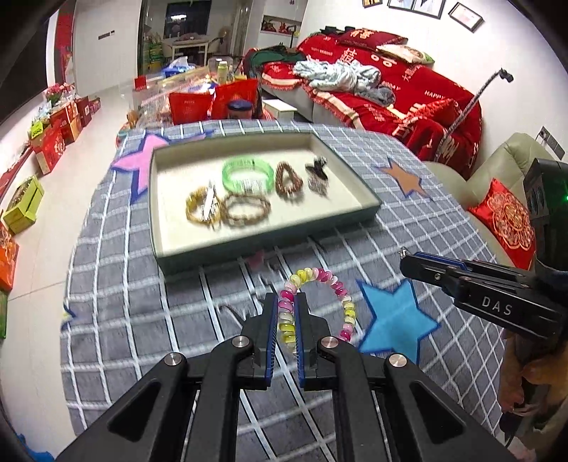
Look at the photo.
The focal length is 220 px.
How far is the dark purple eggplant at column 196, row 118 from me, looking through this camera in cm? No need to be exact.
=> not found
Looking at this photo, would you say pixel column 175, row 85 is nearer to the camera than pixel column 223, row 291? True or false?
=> false
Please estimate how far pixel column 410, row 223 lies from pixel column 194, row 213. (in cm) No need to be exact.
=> 33
